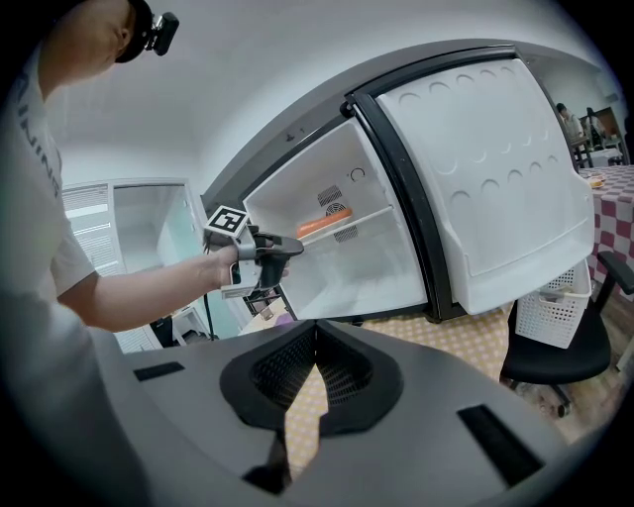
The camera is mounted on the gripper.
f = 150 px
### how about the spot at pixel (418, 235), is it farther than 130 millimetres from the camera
Yep.

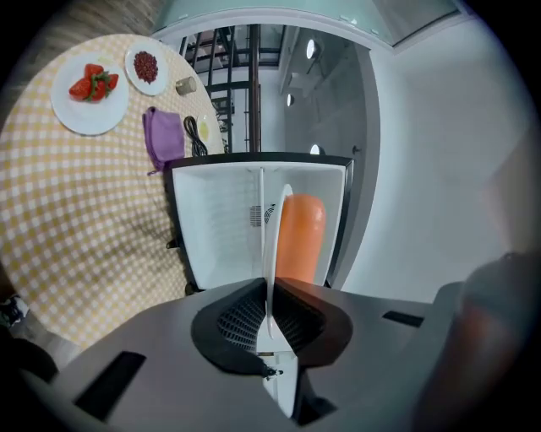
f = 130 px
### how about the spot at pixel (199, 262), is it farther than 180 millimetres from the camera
Yep.

